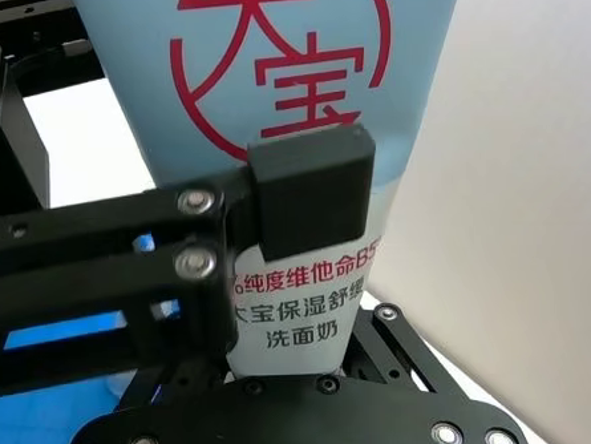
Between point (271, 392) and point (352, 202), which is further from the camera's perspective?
point (271, 392)

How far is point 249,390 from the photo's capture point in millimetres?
121

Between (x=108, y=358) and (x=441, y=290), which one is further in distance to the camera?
(x=441, y=290)

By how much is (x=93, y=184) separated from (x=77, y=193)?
2.4 centimetres

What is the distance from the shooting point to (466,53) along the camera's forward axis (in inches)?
17.35

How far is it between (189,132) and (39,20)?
0.04m

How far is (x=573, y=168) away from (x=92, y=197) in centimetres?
47.6

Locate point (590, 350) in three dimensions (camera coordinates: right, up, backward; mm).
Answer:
(250, -109, -460)

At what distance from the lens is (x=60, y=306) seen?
0.232ft

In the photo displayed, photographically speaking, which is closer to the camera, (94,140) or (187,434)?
(187,434)

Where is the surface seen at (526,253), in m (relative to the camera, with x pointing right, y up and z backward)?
(0.200, -0.027, -0.468)

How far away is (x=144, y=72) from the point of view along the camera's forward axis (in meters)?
0.08

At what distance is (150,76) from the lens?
0.275 ft

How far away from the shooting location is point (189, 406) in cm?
11.6

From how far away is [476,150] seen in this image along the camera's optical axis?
1.526 ft

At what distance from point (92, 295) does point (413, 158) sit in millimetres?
466

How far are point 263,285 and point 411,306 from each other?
495 millimetres

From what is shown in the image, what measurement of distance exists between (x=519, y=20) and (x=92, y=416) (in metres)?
0.46

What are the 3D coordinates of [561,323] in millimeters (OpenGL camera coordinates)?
(230, -88, -469)

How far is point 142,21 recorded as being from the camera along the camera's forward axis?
7.9 cm

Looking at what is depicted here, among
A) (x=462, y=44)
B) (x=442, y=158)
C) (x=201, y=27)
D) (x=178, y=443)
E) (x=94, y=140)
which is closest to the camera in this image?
(x=201, y=27)

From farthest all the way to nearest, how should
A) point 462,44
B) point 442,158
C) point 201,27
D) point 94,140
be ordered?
point 94,140 → point 442,158 → point 462,44 → point 201,27

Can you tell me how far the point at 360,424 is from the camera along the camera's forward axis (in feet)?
0.38
